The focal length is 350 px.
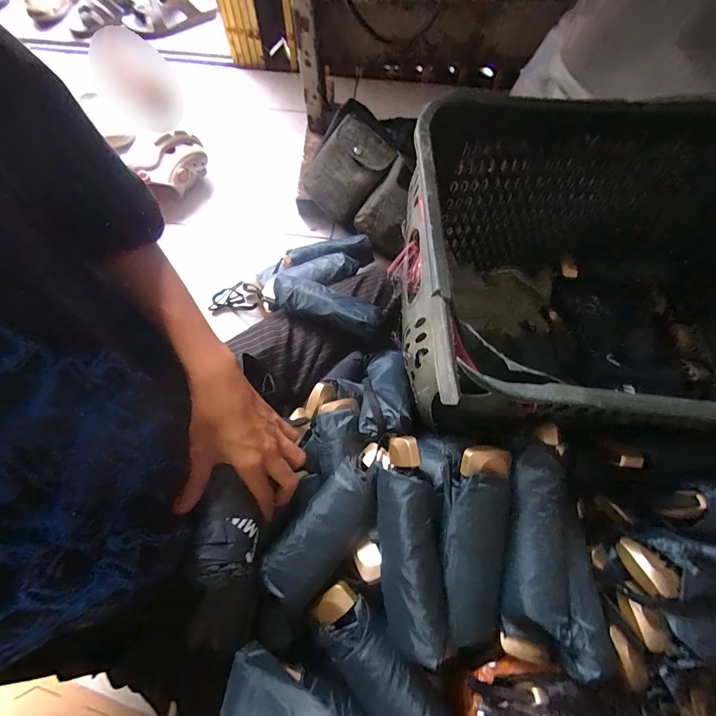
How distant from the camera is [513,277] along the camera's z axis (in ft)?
2.192

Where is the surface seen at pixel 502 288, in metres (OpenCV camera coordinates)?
(0.277, -0.133, 0.676)

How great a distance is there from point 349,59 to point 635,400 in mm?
988

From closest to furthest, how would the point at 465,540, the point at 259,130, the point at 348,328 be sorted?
the point at 465,540
the point at 348,328
the point at 259,130

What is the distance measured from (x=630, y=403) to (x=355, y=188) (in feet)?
1.902

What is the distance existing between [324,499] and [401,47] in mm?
842

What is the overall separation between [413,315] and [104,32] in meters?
1.331

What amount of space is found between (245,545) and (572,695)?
325mm

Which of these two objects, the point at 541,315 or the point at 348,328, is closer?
the point at 348,328

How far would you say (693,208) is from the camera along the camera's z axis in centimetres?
51.5

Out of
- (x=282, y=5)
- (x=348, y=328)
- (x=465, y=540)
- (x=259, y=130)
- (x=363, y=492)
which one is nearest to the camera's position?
(x=465, y=540)

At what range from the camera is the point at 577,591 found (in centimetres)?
32.0

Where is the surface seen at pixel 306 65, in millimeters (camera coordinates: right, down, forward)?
(-101, -566, 687)

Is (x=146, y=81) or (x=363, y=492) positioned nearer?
(x=363, y=492)

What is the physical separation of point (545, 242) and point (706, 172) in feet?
0.677

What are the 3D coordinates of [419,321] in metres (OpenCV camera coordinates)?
(0.061, -0.036, 0.350)

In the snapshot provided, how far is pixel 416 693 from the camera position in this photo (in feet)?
1.084

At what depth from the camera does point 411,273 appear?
0.403 meters

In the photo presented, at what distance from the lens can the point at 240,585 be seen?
34.8 cm

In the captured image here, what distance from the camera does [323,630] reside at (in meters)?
0.345

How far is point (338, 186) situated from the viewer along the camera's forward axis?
68.5cm

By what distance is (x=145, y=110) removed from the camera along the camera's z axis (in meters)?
1.090

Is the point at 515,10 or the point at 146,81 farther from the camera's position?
the point at 146,81
